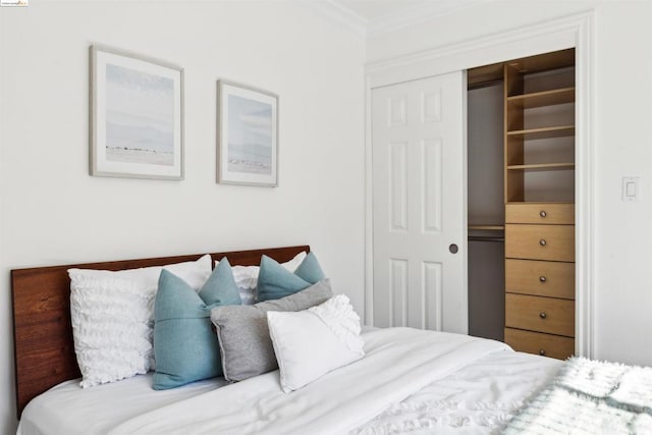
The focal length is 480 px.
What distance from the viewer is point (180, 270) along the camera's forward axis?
211 centimetres

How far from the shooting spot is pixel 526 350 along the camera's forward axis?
3055 mm

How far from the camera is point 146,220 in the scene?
7.32 ft

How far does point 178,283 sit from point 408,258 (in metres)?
1.96

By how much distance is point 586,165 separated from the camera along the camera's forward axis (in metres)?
2.65

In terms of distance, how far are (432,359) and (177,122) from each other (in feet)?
5.18

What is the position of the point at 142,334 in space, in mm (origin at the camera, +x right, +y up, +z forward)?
(-708, -451, 1864)

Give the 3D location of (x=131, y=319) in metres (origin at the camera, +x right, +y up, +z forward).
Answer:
(-0.74, -0.39, 1.85)

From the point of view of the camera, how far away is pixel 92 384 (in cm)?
175

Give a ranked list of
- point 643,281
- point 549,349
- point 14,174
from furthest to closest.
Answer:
point 549,349
point 643,281
point 14,174

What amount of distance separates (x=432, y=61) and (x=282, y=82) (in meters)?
1.06

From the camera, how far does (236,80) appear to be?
2.65 m

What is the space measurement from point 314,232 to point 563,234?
1.52 m

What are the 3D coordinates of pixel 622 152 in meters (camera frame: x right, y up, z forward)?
(1.57, 0.34, 2.56)

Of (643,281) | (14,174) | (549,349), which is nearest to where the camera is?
(14,174)

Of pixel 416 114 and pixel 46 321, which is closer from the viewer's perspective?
pixel 46 321

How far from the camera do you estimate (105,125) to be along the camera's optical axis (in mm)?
2047

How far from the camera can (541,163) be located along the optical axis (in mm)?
3428

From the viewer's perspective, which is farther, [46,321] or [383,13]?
[383,13]

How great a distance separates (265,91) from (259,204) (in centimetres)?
65

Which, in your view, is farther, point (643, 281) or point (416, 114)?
point (416, 114)

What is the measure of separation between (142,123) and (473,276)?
110 inches

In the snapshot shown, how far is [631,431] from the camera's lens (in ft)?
4.23
